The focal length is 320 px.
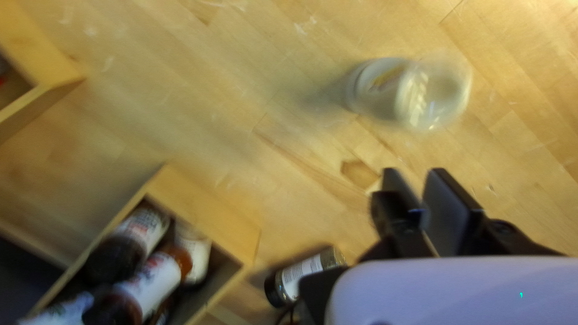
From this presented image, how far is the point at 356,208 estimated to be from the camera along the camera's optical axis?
385 mm

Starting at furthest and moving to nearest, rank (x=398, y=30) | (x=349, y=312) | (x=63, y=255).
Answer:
(x=63, y=255), (x=398, y=30), (x=349, y=312)

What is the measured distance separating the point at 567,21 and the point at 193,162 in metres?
0.390

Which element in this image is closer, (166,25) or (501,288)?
(501,288)

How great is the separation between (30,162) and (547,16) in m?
0.565

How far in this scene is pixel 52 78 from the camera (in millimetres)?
292

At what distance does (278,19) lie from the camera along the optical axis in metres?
0.292

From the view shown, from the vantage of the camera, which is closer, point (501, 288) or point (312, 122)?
point (501, 288)

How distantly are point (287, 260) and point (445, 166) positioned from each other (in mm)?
232

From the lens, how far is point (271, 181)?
1.228 ft

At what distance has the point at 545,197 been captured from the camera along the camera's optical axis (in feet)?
1.187

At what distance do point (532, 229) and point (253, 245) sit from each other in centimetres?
33.9

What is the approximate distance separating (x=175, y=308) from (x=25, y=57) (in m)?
0.339

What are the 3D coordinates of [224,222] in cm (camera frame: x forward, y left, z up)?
(36.9, 7.3, -6.3)

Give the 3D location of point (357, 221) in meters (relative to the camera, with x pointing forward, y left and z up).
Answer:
(0.394, -0.087, -0.065)

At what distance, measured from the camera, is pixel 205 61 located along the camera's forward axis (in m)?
0.315

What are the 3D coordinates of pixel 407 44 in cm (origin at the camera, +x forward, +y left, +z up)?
(29.6, -11.3, 11.7)

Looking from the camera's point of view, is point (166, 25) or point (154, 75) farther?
point (154, 75)

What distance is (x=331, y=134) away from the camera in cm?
34.3

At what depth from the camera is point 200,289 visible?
40.6 centimetres

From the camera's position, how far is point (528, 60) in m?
0.297

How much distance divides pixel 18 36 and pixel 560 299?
1.293 ft

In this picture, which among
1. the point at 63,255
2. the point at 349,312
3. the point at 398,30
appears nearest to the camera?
the point at 349,312
